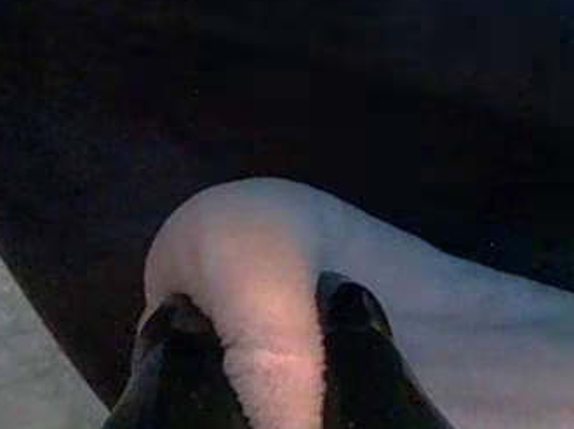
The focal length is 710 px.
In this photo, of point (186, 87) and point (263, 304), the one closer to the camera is point (263, 304).
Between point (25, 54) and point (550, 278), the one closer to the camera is point (25, 54).
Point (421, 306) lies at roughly 0.117 m from the camera.
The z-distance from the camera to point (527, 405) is 0.102 m.
